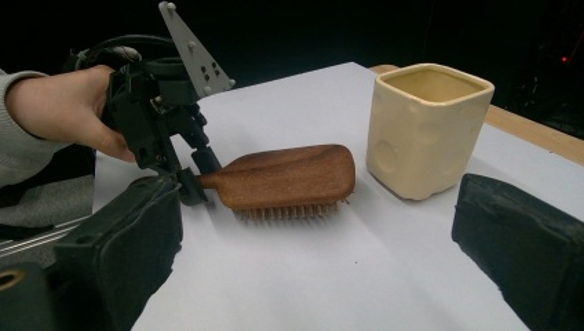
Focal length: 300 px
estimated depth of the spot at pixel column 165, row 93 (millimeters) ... 252
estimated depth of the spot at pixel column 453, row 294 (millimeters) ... 223
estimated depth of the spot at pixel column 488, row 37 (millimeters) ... 1317
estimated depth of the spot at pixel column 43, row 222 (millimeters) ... 1259
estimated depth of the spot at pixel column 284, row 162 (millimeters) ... 293
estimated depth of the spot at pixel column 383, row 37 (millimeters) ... 1223
